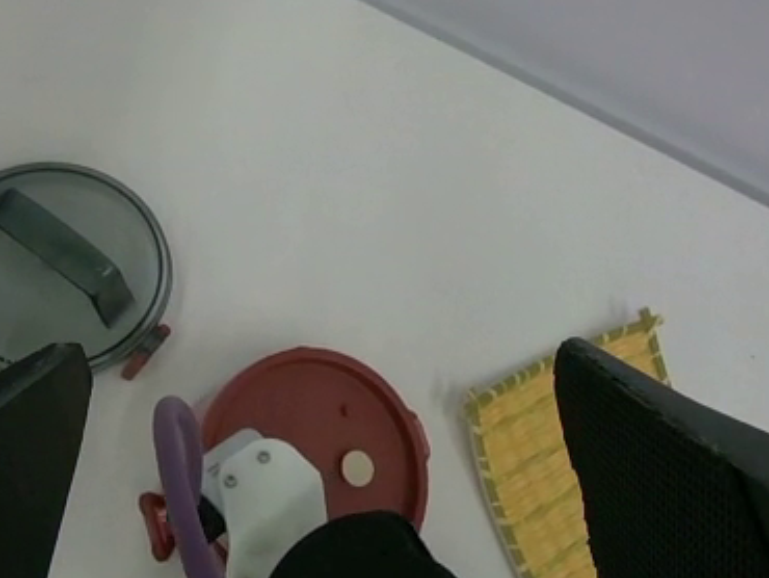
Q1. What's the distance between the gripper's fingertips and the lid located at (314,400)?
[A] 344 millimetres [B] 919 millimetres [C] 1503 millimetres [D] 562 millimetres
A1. A

